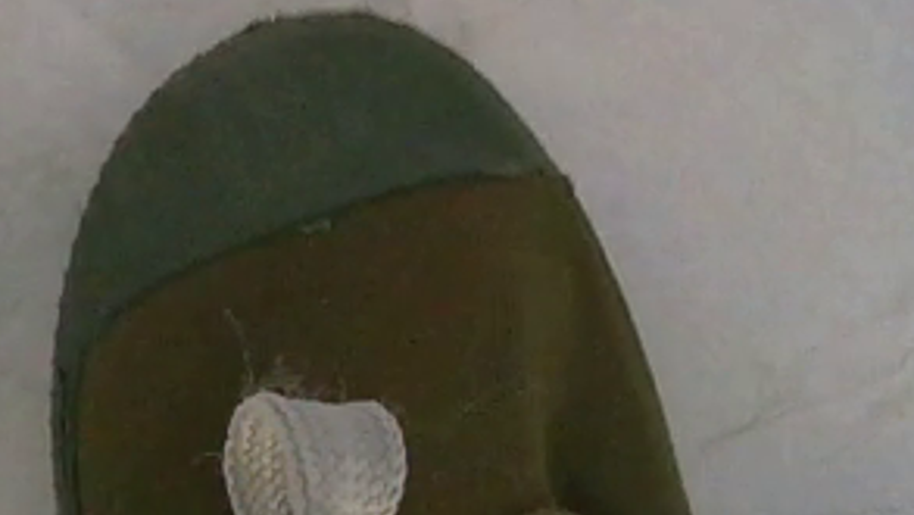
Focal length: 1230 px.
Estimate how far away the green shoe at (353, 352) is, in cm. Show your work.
Real size: about 9.7 cm
Edges: (60, 314), (653, 392)
Size in pixels = sqrt((653 - 60)^2 + (392 - 314)^2) = 598 px
Distance = focal length * real size / size in pixels = 1230 * 9.7 / 598 = 20.0 cm
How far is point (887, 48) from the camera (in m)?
0.272
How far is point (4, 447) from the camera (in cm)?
21.5
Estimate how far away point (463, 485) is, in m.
0.178
